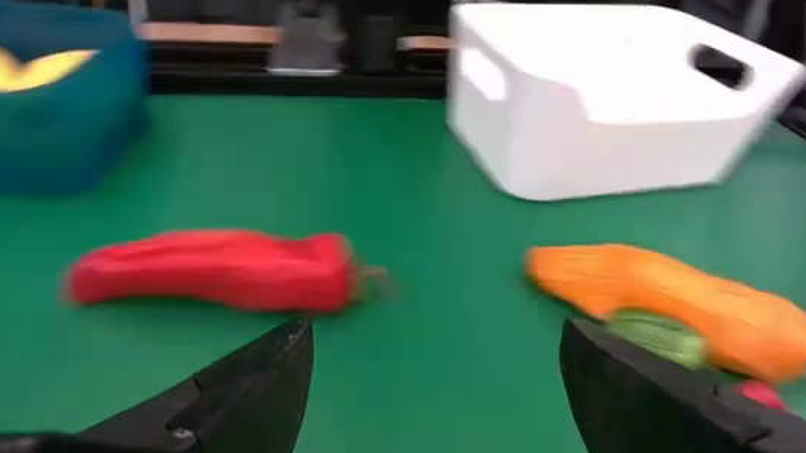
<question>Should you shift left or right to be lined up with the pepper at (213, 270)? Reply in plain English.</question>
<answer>That's left.</answer>
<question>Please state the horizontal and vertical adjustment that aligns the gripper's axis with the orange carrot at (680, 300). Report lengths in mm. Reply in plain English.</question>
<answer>It's 114 millimeters to the right and 38 millimeters down.</answer>
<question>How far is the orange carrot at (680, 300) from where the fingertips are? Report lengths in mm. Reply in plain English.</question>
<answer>155 millimeters in a straight line.</answer>
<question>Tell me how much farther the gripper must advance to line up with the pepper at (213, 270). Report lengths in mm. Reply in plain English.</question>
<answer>Around 91 millimeters to go.</answer>
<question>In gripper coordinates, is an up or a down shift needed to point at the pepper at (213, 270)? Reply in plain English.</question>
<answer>In the gripper frame, the vertical direction toward the pepper at (213, 270) is down.</answer>
